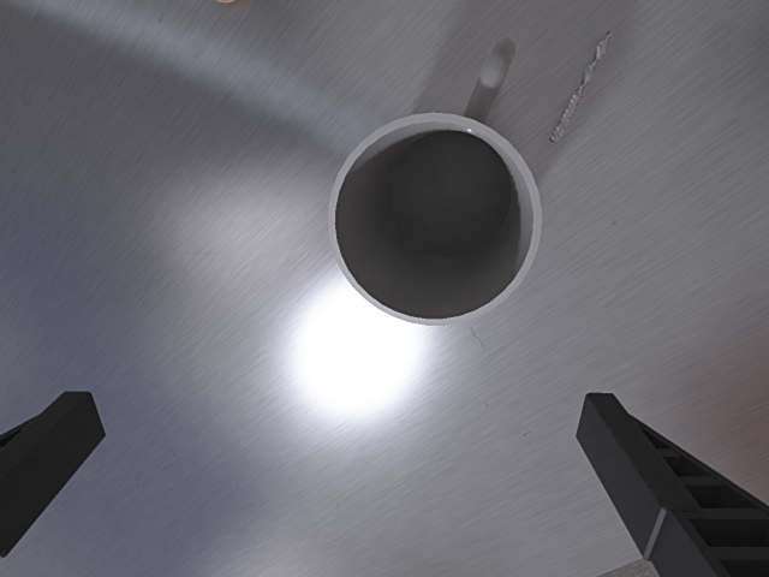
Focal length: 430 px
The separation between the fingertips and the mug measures 19.9 centimeters.
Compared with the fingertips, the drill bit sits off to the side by 11.7 centimeters to the right.
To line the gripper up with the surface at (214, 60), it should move 10.0 centimeters to the left and 8.5 centimeters up.
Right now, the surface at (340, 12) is 24.7 centimeters from the gripper tips.
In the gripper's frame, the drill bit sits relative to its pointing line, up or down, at 6.7 centimeters up.
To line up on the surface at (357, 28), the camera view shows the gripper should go up.
